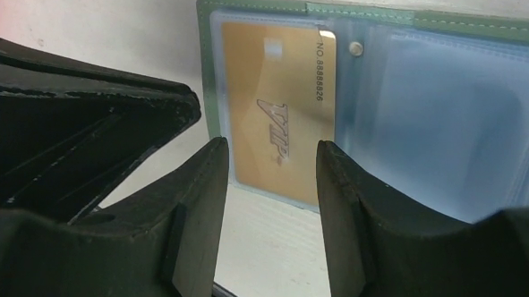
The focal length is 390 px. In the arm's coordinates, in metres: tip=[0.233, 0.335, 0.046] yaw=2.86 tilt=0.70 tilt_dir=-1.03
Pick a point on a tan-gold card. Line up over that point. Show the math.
Tan-gold card: pixel (277, 56)
Where the gripper would land: (306, 117)
Gap right in the image ≈ -0.015 m
Gap up in the image ≈ 0.026 m
Image right, in the arm's axes = (cos(yaw), sin(yaw)) = (cos(2.86), sin(2.86)) = (-0.961, 0.278)
Image up, in the arm's axes = (-sin(yaw), cos(yaw)) = (-0.278, -0.961)
Move = gap right × image right + gap up × image up = -0.015 × (-0.961, 0.278) + 0.026 × (-0.278, -0.961) = (0.007, -0.029) m
Target = tip + move = (0.233, 0.335) + (0.007, -0.029) = (0.240, 0.306) m
Distance to move = √(0.007² + (-0.029)²) = 0.030 m
Lined up before moving (within 0.02 m)? 0.030 ≥ 0.02, so no
